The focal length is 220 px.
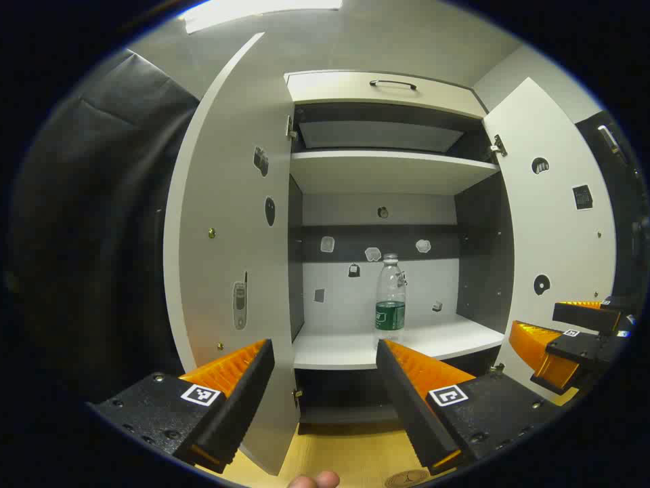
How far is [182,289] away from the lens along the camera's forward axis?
9.9 centimetres

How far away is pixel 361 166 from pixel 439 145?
346 mm

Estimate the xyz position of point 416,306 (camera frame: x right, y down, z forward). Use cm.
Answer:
(27.7, 21.4, 58.8)

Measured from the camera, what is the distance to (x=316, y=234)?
0.608m

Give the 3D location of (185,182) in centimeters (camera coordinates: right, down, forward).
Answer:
(-8.0, -4.0, 10.1)

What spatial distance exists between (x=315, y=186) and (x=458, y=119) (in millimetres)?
442

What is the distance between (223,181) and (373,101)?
408mm

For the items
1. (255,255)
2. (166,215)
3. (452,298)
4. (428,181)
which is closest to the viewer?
(166,215)

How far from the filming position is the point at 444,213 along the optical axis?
0.602 metres

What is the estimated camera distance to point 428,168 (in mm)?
422

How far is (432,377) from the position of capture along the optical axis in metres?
0.083

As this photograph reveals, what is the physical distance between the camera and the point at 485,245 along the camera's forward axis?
1.453ft

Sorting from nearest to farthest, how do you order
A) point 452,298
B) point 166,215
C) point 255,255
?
point 166,215, point 255,255, point 452,298

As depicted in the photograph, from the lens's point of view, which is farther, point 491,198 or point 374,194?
point 374,194

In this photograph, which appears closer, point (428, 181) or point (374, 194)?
point (428, 181)

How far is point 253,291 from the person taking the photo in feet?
0.668

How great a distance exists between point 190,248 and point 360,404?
53.8 cm

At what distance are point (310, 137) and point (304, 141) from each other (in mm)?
24

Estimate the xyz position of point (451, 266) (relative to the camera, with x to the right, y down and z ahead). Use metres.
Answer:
(0.396, 0.079, 0.590)

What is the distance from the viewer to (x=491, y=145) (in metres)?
0.354

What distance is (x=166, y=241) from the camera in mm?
98

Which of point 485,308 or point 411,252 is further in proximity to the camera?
point 411,252

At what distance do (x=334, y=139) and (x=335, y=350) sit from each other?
620 mm
